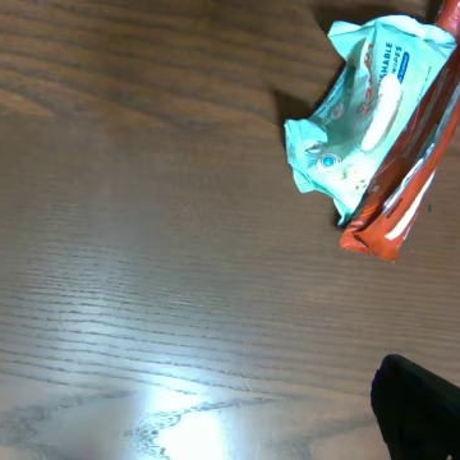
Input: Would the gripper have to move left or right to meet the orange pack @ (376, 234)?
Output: Right.
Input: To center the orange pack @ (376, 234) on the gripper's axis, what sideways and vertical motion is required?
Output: Right by 12.8 centimetres; down by 4.4 centimetres.
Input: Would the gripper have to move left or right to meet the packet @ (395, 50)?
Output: Right.
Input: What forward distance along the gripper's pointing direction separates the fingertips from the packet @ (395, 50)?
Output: Approximately 17.7 centimetres.
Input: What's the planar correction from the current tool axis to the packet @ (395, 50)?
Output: Right by 12.3 centimetres; up by 6.2 centimetres.
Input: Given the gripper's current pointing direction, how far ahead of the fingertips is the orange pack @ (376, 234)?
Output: Approximately 16.3 centimetres.
